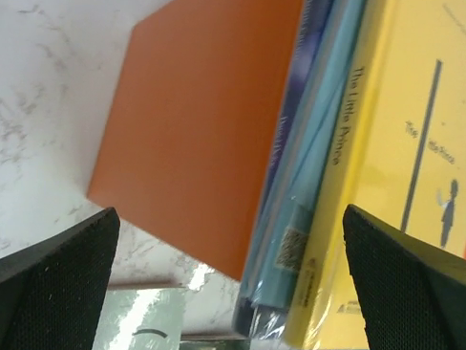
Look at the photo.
Would a gripper moving from the yellow book @ <406, 158> to the light blue book @ <285, 222> need to go leftward in the frame? -> yes
Scanning the photo from top to bottom, which of the light blue book @ <285, 222> or the yellow book @ <406, 158> would you reach first? -> the yellow book
From the camera's view, which side of the light blue book @ <285, 222> faces away from the yellow book @ <406, 158>, right or left, so a sideways reach there won't hit the yellow book @ <406, 158>? -> left
A horizontal line sweeps up the photo from the bottom edge. Which of the yellow book @ <406, 158> or the light blue book @ <285, 222> does it touch first? -> the light blue book
